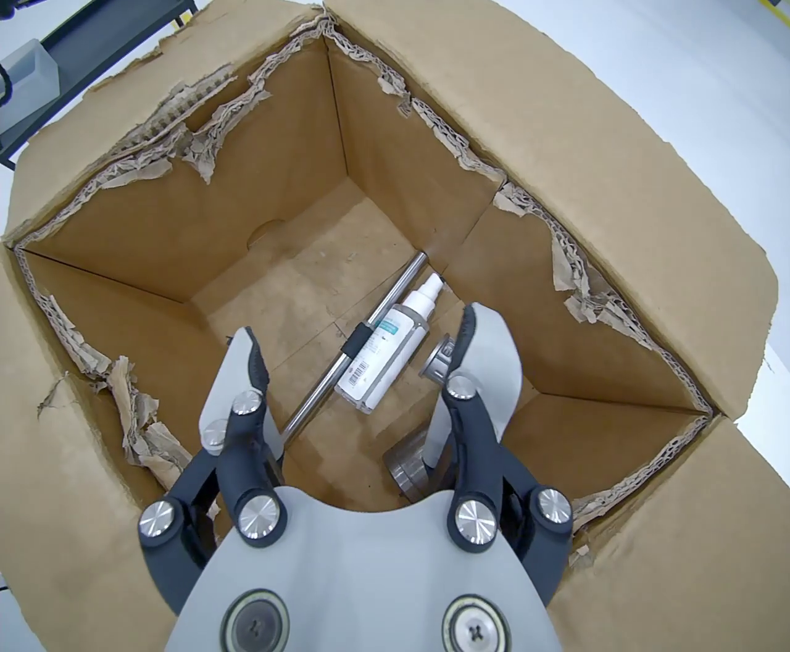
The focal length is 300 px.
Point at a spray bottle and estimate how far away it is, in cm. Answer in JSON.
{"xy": [396, 338], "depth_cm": 25.1}
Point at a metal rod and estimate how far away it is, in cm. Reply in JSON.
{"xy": [336, 370], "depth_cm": 27.4}
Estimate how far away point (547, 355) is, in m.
0.215
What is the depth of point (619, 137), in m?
0.154
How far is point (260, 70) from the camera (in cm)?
17.1
